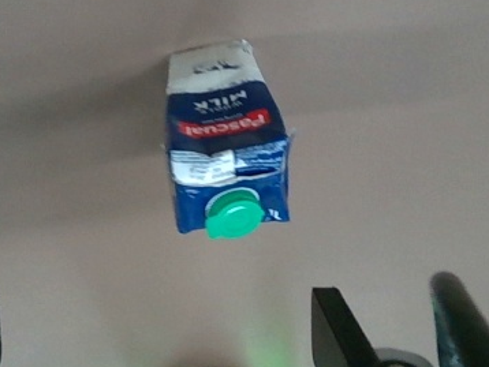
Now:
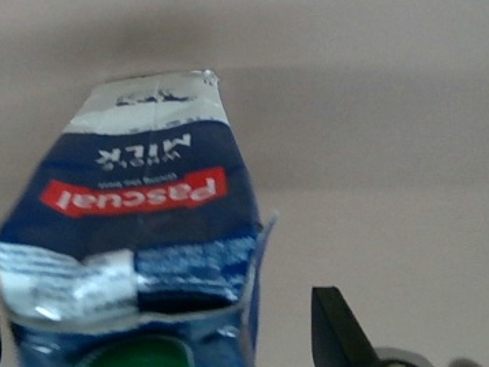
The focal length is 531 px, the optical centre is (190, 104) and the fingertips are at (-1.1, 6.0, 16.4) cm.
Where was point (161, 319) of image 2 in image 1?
[246, 178]
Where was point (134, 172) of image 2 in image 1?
[218, 114]
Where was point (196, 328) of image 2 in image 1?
[260, 182]
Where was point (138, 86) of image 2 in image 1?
[203, 57]
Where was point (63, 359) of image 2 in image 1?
[202, 199]
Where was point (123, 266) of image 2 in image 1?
[229, 156]
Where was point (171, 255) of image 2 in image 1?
[249, 150]
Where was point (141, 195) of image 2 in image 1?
[226, 125]
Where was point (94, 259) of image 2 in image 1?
[216, 154]
